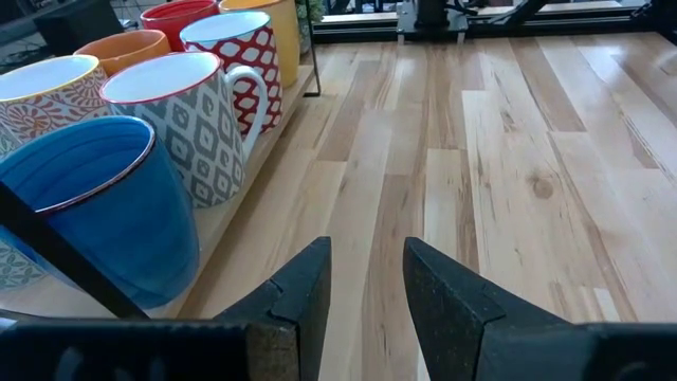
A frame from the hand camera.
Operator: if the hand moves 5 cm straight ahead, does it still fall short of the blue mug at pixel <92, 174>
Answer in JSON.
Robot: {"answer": true}
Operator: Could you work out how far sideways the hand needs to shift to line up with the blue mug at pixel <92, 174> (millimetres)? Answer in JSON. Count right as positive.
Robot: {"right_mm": -173}
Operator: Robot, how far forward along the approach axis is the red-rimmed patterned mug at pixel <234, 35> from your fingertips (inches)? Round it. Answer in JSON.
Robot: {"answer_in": 9}
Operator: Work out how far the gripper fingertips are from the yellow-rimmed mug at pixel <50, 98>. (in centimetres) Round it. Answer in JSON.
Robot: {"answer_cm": 27}
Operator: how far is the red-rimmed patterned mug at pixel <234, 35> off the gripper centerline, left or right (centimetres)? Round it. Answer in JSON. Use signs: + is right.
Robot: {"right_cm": -10}
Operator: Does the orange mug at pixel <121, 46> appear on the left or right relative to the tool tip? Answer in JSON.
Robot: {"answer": "left"}
